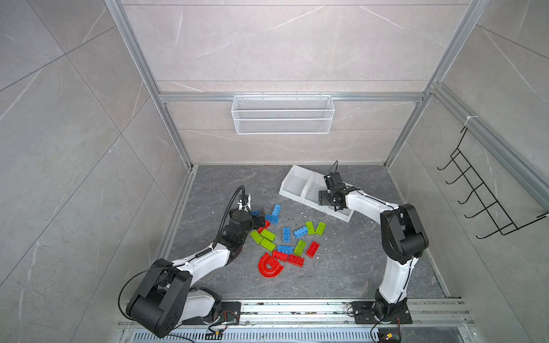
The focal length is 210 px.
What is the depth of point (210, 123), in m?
1.060
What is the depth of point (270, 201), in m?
1.069
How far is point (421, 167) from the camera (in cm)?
99.9
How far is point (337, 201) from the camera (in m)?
0.744
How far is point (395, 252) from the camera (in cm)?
52.2
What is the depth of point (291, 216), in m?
1.011
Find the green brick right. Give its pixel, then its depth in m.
(298, 250), 0.882 m
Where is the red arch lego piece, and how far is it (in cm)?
(276, 267), 84.8 cm
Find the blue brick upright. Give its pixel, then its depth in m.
(276, 211), 0.992 m
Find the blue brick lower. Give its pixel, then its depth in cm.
(288, 249), 88.6 cm
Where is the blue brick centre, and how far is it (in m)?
(286, 234), 0.929 m
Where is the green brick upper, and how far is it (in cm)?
(270, 235), 92.9 cm
